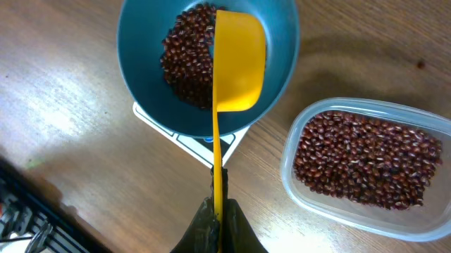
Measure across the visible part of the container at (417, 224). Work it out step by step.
Physical size ~ 12.1 cm
Edge pixels: (359, 228), (386, 103)
Size in the image = sqrt((386 - 359)**2 + (228 - 103)**2) = 128 px
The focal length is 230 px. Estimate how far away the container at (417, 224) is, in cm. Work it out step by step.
Depth = focal length * physical size / size in the image = 230 * 12.1 / 128 = 21.7 cm
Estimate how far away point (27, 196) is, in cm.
41.0
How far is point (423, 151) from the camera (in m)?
0.227
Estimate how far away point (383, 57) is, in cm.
25.4
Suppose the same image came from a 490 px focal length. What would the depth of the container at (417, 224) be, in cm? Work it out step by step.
Depth = focal length * physical size / size in the image = 490 * 12.1 / 128 = 46.3 cm
